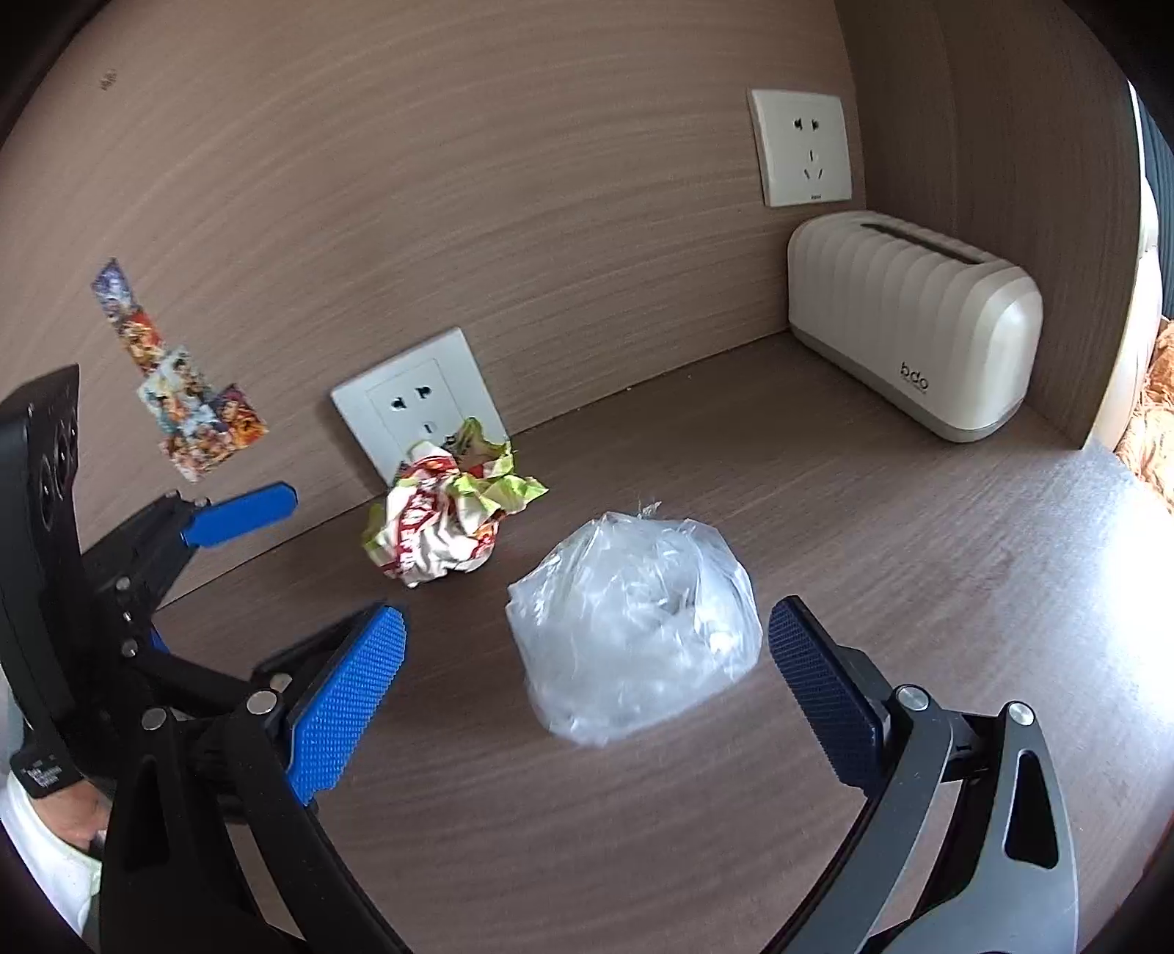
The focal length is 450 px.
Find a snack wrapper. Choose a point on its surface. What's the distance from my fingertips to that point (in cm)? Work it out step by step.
Where the fingertips would meet: pixel (588, 606), depth: about 12.9 cm
Snack wrapper: pixel (442, 511), depth: about 18.7 cm
Ahead = object depth - fingertip depth = 18.7 - 12.9 = 5.8 cm
Right of the fingertips: about -6.2 cm
Down from the fingertips: about -2.4 cm
Straight-line distance = sqrt(ahead^2 + right^2 + down^2) = sqrt(5.8^2 + (-6.2)^2 + (-2.4)^2) = 8.8 cm
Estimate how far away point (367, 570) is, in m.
0.243
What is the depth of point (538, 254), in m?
0.229
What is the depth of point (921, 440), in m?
0.204
